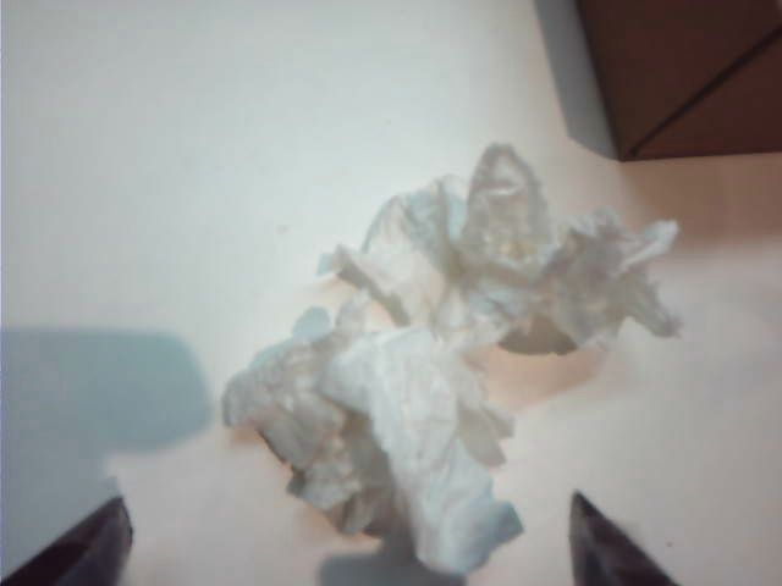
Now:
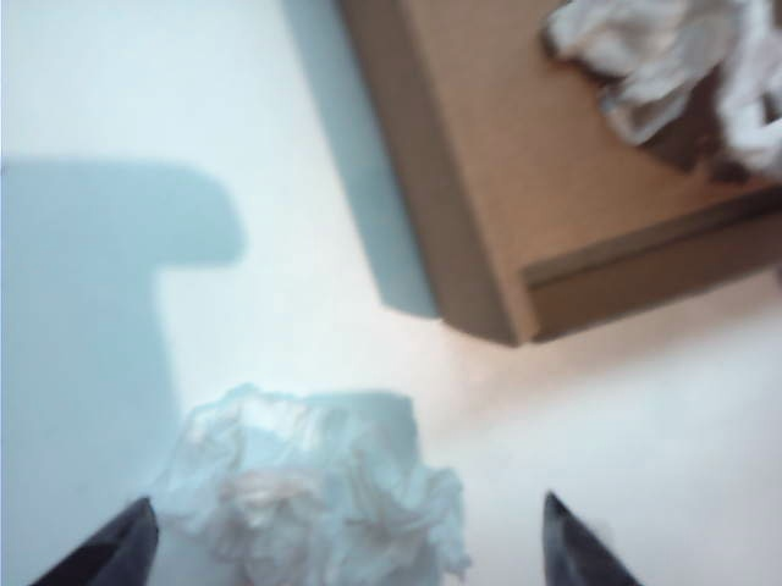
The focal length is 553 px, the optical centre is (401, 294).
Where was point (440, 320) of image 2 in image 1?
[618, 160]
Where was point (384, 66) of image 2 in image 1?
out of view
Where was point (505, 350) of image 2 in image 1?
[674, 199]
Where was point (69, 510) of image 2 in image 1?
[274, 250]
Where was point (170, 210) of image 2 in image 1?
[403, 23]
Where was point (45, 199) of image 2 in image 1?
out of view
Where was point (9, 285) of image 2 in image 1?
[263, 47]
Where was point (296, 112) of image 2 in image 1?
out of view
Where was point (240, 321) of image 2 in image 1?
[448, 122]
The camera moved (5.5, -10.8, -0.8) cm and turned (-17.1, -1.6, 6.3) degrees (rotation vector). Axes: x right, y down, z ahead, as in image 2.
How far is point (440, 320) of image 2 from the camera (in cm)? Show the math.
Same point in image 1: (618, 160)
Lens distortion: small
Corrected for the turn = (618, 160) rotated by (17.1, 1.6, -6.3) degrees = (639, -67)
Parallax in y = -67 - 320 = -387 px
Pixels from centre = -67 - 294 = -361 px
Depth = (focal length * move down - pixels from centre * move ahead) / parallax = (553 * (-10.8) - (-361) * (-0.8)) / (-387) = (-5972.4 - 288.8) / (-387) = -6261.2 / (-387) = 16.2 cm
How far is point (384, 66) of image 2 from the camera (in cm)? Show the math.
Same point in image 1: out of view, so can't triangulate
Estimated depth: about 12.2 cm
